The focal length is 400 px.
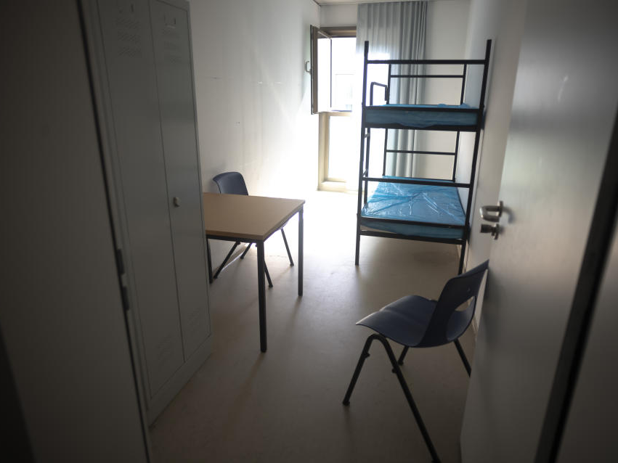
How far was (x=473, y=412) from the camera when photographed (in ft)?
4.39

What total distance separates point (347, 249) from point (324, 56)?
2.96 m

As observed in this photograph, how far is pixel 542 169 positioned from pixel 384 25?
496 centimetres

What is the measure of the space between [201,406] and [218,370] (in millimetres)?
248

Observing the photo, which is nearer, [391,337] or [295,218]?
[391,337]

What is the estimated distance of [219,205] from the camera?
2556mm

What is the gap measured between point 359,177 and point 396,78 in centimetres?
247

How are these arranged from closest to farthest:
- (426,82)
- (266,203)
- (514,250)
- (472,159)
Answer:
1. (514,250)
2. (266,203)
3. (472,159)
4. (426,82)

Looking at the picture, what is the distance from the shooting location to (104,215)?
3.12ft

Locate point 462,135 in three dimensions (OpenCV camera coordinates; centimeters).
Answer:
(173, -108, 444)

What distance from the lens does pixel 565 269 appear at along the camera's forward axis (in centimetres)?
68

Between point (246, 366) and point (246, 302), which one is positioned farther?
point (246, 302)

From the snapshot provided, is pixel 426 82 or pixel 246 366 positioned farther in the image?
pixel 426 82

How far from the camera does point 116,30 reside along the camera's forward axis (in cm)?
131

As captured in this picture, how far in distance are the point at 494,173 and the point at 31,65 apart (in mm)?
2288

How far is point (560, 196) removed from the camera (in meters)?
0.73

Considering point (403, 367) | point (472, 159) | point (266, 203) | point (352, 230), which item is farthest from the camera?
point (352, 230)

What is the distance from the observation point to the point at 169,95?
160 cm

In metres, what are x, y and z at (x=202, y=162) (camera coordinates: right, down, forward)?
(-0.79, -0.52, 2.97)

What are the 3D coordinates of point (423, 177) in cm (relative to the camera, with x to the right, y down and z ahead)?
(162, -77, 560)

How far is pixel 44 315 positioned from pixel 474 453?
1280mm

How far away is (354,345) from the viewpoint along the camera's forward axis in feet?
7.41

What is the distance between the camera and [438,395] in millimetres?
1867
